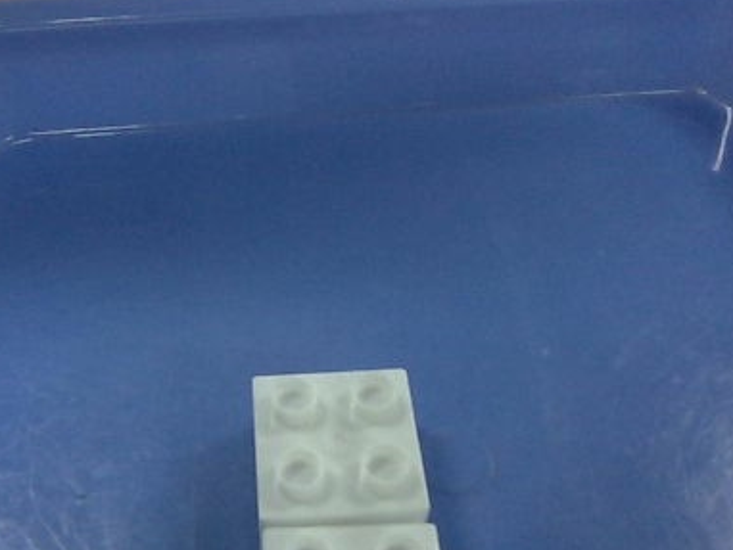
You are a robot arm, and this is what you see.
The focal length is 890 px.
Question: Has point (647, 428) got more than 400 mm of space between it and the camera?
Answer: no

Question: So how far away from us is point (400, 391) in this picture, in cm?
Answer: That's 18 cm.

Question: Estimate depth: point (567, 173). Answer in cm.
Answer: Around 25 cm.

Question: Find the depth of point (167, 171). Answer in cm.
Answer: I'd estimate 24 cm.

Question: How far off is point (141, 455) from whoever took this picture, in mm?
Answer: Close to 188 mm.

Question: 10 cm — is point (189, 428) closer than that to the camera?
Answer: no

